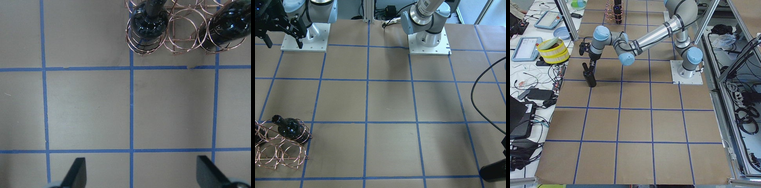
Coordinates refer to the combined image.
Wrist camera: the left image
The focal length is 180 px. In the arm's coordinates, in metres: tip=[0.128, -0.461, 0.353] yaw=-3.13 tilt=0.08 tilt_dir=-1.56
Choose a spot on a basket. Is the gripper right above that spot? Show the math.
Basket: at (180, 32)
Going straight down, the gripper lands at: (131, 109)
Error right in the image ≈ 0.140 m
Error up in the image ≈ 0.214 m
Image right, in the arm's axes = (cos(yaw), sin(yaw)) = (cos(-3.13), sin(-3.13)) = (-1.000, -0.012)
Image up, in the arm's axes = (-sin(yaw), cos(yaw)) = (0.012, -1.000)
Move = error right × image right + error up × image up = 0.140 × (-1.000, -0.012) + 0.214 × (0.012, -1.000) = (-0.137, -0.216) m
New position = tip + move = (0.128, -0.461) + (-0.137, -0.216) = (-0.009, -0.677) m
Distance to move = √((-0.137)² + (-0.216)²) = 0.256 m
Lined up (within 0.02 m)? 0.256 ≥ 0.02, so no
